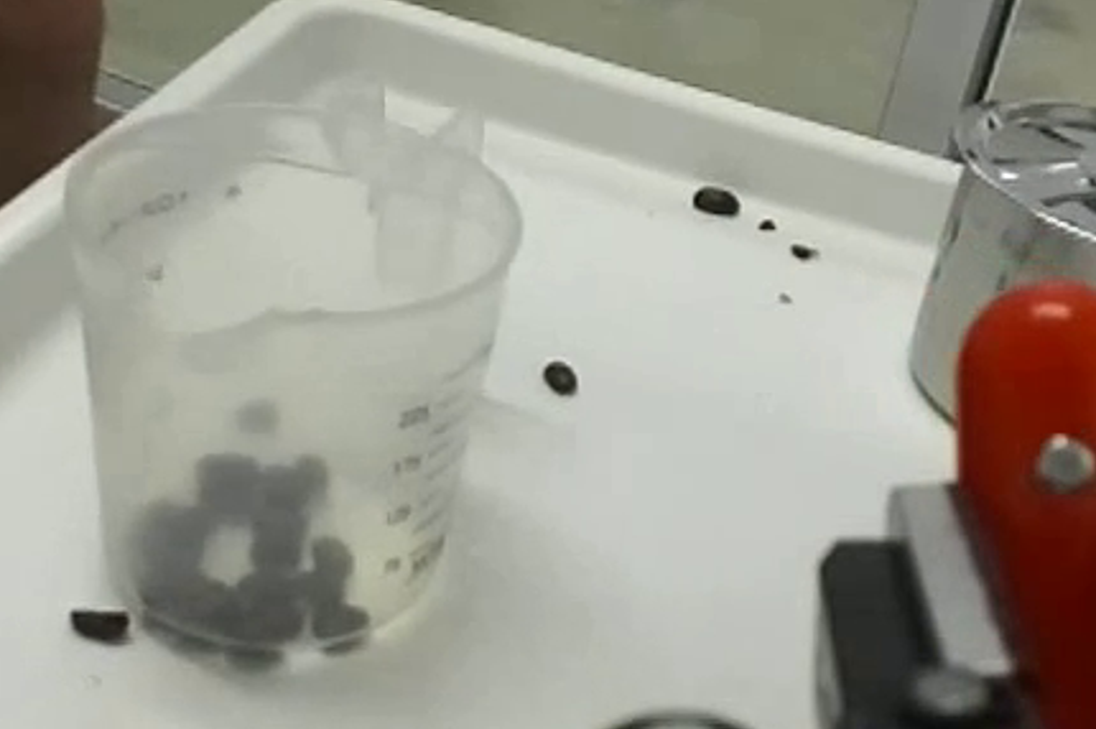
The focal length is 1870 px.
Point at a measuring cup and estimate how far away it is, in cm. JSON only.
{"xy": [281, 386], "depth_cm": 31.8}
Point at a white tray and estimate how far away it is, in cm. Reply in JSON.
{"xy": [309, 42], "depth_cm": 55.3}
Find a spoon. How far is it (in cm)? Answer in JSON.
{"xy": [1061, 386], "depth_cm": 16.4}
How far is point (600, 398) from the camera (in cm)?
45.7
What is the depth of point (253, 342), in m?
0.313
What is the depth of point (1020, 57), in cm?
262.7
